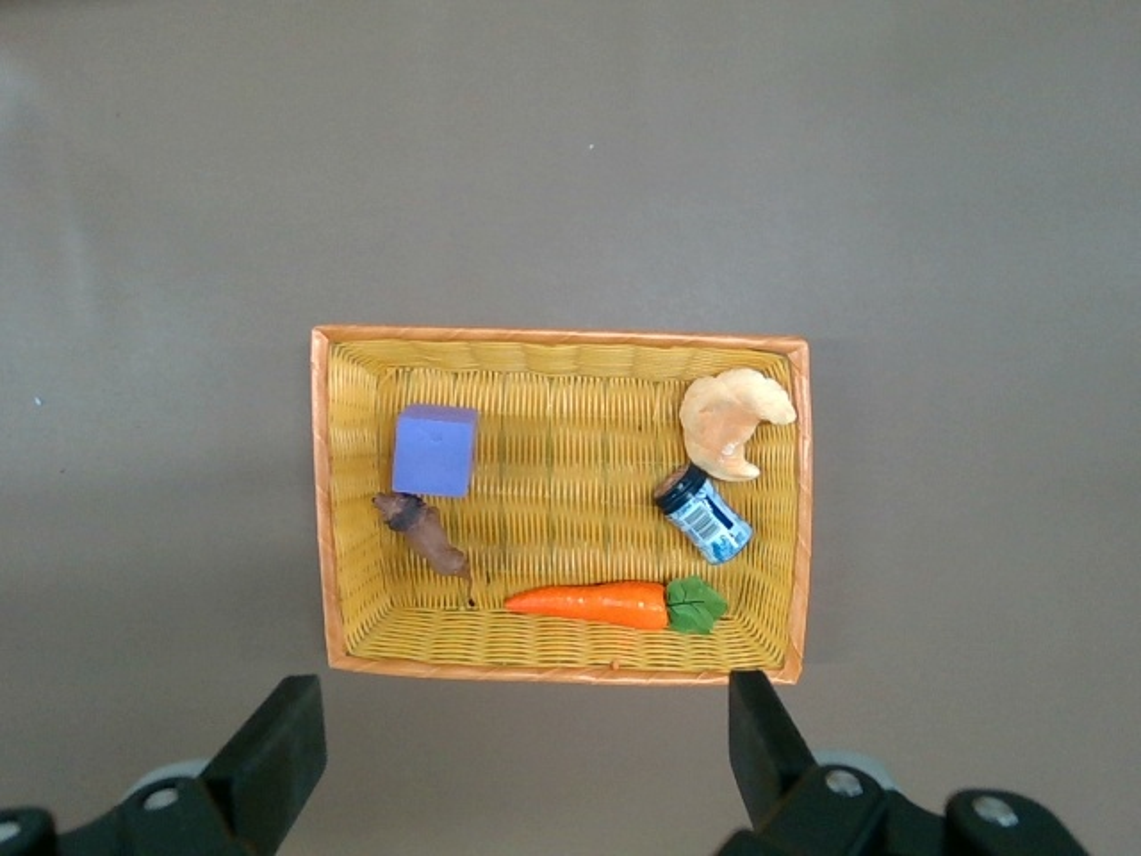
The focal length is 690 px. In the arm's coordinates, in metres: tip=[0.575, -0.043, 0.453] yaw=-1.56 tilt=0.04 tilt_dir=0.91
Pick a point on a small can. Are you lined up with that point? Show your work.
Small can: at (687, 494)
Where the gripper would land: (574, 452)
Error right in the picture ≈ 0.093 m
Error up in the picture ≈ -0.031 m
Picture right, in the arm's axes = (cos(yaw), sin(yaw)) = (cos(-1.56), sin(-1.56)) = (0.011, -1.000)
Picture up, in the arm's axes = (-sin(yaw), cos(yaw)) = (1.000, 0.011)
Move = error right × picture right + error up × picture up = 0.093 × (0.011, -1.000) + (-0.031) × (1.000, 0.011) = (-0.030, -0.093) m
New position = tip + move = (0.575, -0.043) + (-0.030, -0.093) = (0.545, -0.136) m
Length of the move = √((-0.030)² + (-0.093)²) = 0.098 m
Lined up (within 0.02 m)? 0.098 ≥ 0.02, so no
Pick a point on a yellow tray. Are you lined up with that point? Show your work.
Yellow tray: at (580, 432)
Where the gripper would land: (574, 452)
Error right in the picture ≈ 0.005 m
Error up in the picture ≈ 0.018 m
Picture right, in the arm's axes = (cos(yaw), sin(yaw)) = (cos(-1.56), sin(-1.56)) = (0.011, -1.000)
Picture up, in the arm's axes = (-sin(yaw), cos(yaw)) = (1.000, 0.011)
Move = error right × picture right + error up × picture up = 0.005 × (0.011, -1.000) + 0.018 × (1.000, 0.011) = (0.018, -0.005) m
New position = tip + move = (0.575, -0.043) + (0.018, -0.005) = (0.593, -0.048) m
Length of the move = √(0.018² + (-0.005)²) = 0.019 m
Lined up (within 0.02 m)? 0.019 < 0.02, so yes
